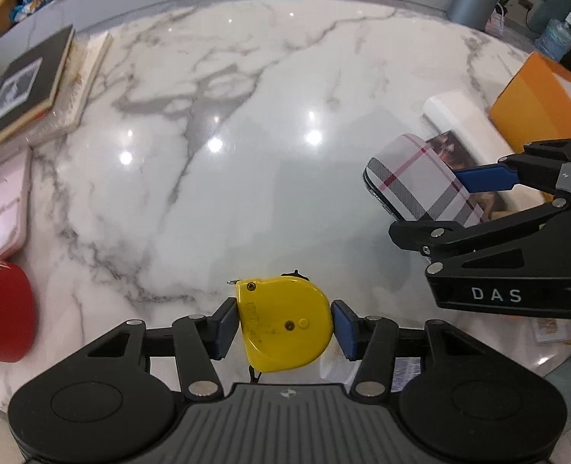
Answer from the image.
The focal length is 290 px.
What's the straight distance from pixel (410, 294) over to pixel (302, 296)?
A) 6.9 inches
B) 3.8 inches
B
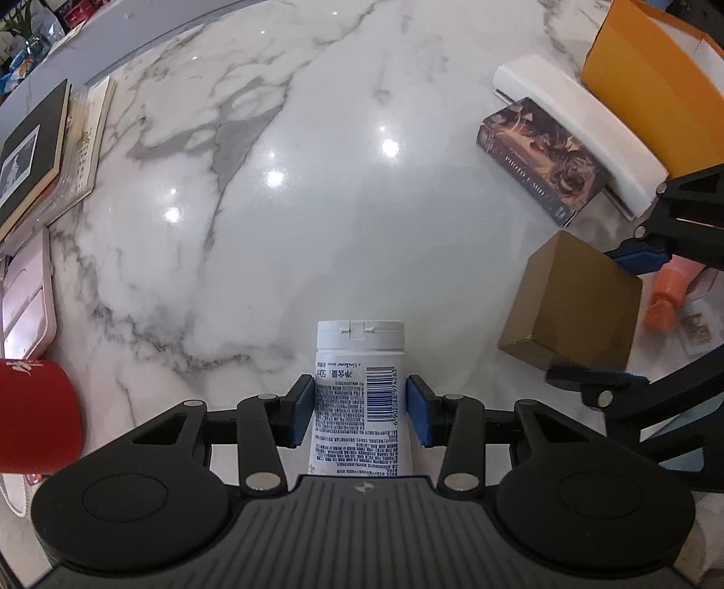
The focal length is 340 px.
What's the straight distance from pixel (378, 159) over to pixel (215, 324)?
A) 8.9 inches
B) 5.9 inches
B
